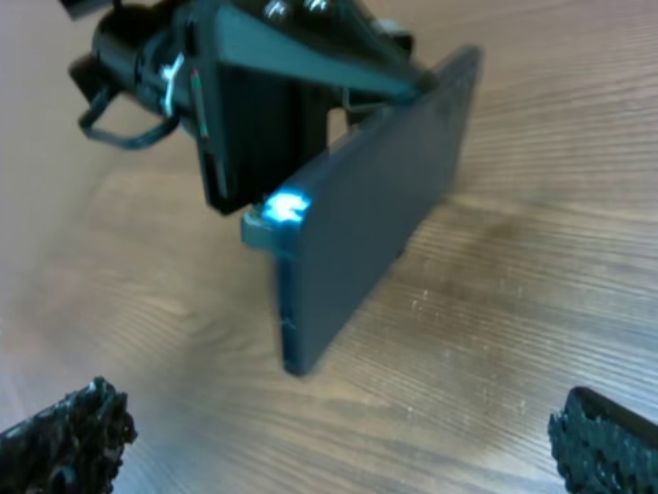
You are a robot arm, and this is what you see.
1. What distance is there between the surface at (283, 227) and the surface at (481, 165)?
27.6 cm
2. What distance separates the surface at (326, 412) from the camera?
30.8 cm
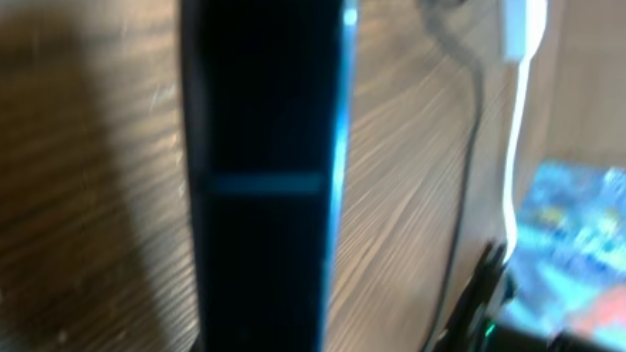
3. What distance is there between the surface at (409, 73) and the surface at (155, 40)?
19.2 cm
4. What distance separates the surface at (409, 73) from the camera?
28.7 cm
